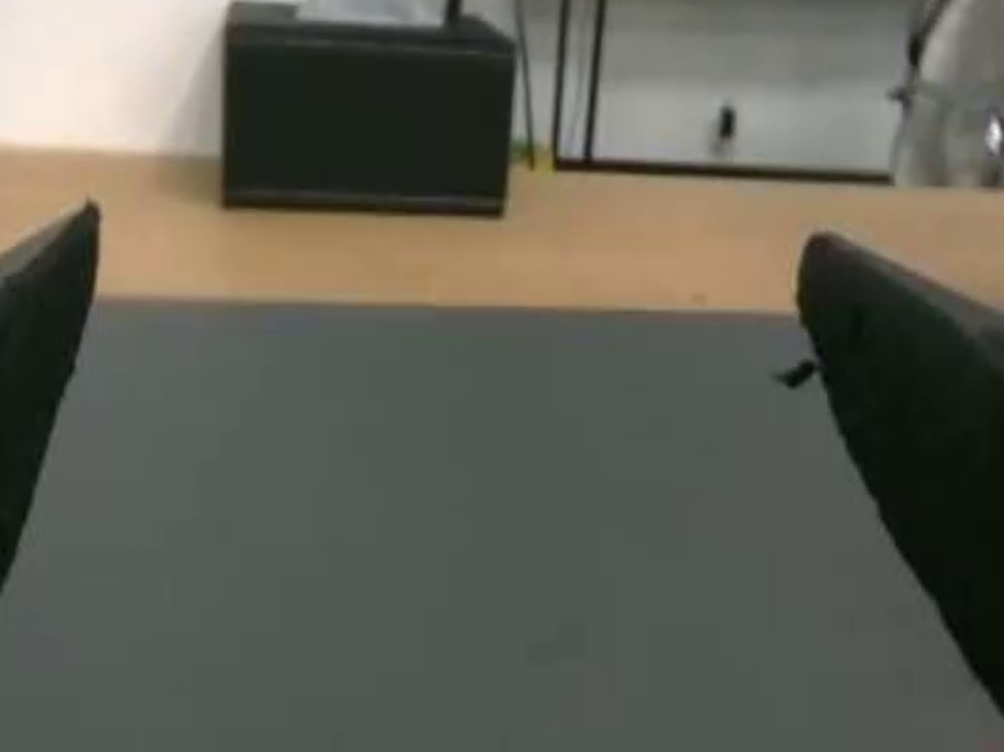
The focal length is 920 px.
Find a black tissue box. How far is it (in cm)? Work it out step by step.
Position in the image: (348, 117)
Endpoints: (224, 102), (512, 113)
Size in the image = sqrt((512 - 224)^2 + (113 - 102)^2) = 288 px
Actual size: about 20.1 cm
Depth = focal length * actual size / size in the image = 920 * 20.1 / 288 = 64.2 cm
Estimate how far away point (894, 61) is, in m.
2.999
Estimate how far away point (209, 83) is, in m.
0.744
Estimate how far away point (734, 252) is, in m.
0.629
